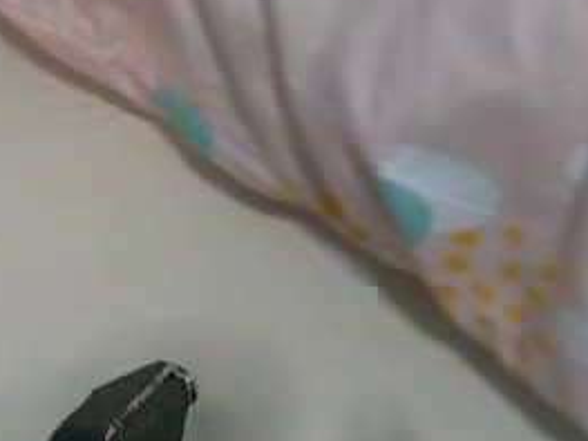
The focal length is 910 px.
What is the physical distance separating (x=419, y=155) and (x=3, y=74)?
22.9 cm

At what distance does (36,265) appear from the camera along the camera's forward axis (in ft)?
1.265

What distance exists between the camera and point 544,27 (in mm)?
243

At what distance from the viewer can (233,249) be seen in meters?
0.370

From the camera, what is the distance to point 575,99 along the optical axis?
0.794 ft

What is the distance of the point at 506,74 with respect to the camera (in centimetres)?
25.3

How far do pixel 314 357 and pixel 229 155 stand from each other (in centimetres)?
8.6

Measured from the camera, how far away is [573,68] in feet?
0.789

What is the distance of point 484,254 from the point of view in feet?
0.934

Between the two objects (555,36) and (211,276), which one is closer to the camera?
(555,36)

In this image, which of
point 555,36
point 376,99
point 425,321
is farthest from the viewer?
point 425,321

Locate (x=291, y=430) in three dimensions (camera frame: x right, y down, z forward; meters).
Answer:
(-0.001, 0.078, 0.338)

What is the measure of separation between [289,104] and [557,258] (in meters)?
0.107

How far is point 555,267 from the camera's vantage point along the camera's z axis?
0.266m

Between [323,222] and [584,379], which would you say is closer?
[584,379]

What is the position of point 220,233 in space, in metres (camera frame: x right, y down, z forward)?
(-0.030, 0.005, 0.373)

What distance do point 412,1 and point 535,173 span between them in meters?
0.062

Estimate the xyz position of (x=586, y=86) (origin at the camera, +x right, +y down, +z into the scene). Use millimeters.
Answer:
(78, -36, 239)

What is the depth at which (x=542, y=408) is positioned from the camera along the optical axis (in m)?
0.320

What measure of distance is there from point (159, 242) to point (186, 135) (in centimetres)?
4.5

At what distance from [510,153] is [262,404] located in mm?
143

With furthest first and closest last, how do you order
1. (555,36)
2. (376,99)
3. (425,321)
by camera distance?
(425,321) > (376,99) > (555,36)

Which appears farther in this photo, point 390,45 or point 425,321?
point 425,321
